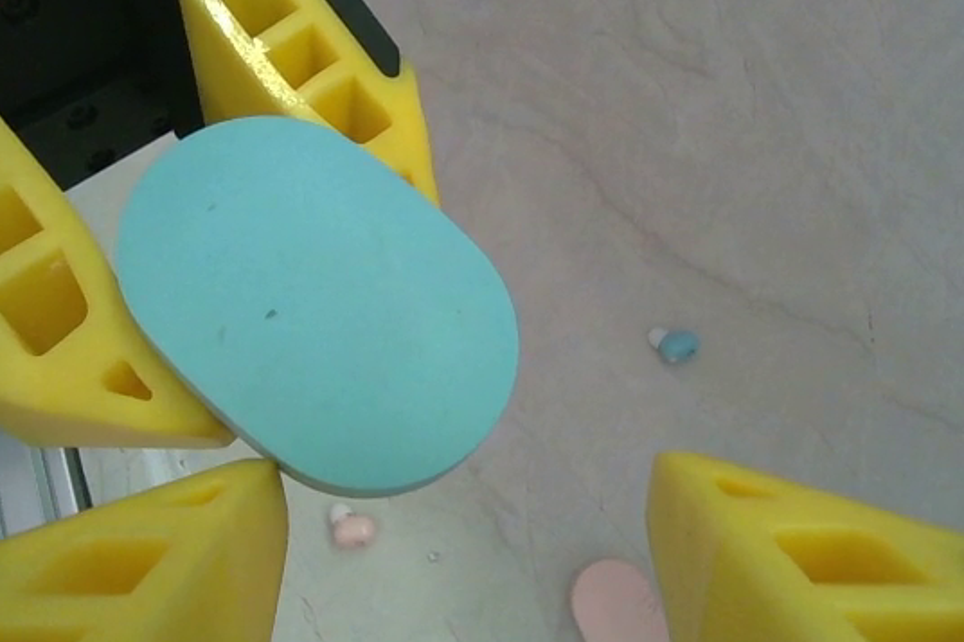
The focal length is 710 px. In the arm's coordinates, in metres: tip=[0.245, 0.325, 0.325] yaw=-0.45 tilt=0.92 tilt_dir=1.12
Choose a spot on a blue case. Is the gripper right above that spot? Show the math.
Blue case: pixel (321, 304)
Going straight down, the gripper lands at: (467, 491)
Error right in the picture ≈ -0.019 m
Error up in the picture ≈ 0.022 m
Picture right, in the arm's axes = (cos(yaw), sin(yaw)) = (cos(-0.45), sin(-0.45)) = (0.900, -0.435)
Picture up, in the arm's axes = (-sin(yaw), cos(yaw)) = (0.435, 0.900)
Move = error right · picture right + error up · picture up = -0.019 · (0.900, -0.435) + 0.022 · (0.435, 0.900) = (-0.008, 0.028) m
Goal = tip + move = (0.245, 0.325) + (-0.008, 0.028) = (0.237, 0.353) m
Distance to move = √((-0.008)² + 0.028²) = 0.029 m
Lined up (within 0.02 m)? 0.029 ≥ 0.02, so no
